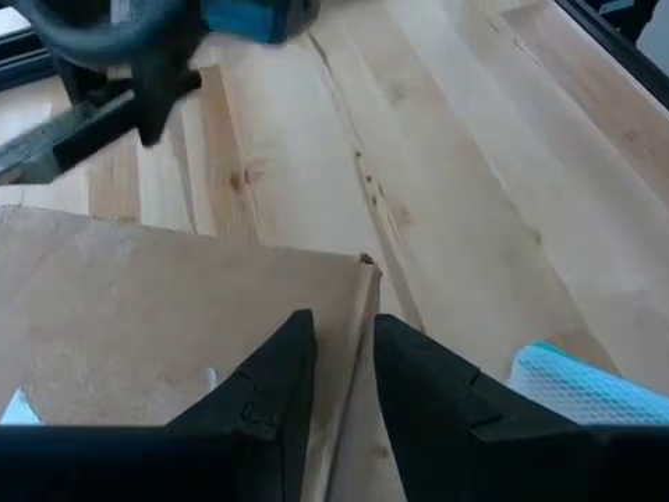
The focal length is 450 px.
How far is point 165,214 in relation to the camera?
1.130 feet

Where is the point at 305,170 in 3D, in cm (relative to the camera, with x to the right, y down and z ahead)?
(-2.3, -6.2, 35.2)

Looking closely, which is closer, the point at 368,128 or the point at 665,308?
the point at 665,308

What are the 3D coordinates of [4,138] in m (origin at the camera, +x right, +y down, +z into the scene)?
(-0.318, -0.109, 0.411)

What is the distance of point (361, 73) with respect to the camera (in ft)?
1.326

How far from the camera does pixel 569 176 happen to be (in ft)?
1.071

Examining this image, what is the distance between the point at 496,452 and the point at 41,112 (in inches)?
20.10

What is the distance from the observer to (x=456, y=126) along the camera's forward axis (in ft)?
1.183

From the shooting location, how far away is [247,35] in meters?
0.163

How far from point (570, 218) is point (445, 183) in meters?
0.084

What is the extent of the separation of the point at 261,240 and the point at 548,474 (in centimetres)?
29.0

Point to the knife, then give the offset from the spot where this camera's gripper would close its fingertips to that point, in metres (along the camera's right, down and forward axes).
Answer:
(21,154), offset (-0.131, -0.060, 0.066)

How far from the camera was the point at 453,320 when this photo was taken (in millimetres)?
280

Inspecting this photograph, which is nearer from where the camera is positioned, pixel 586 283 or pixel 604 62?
pixel 586 283

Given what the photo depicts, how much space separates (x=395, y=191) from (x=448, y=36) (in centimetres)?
18.3

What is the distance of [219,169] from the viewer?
0.362 m

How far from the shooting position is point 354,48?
42.3 cm
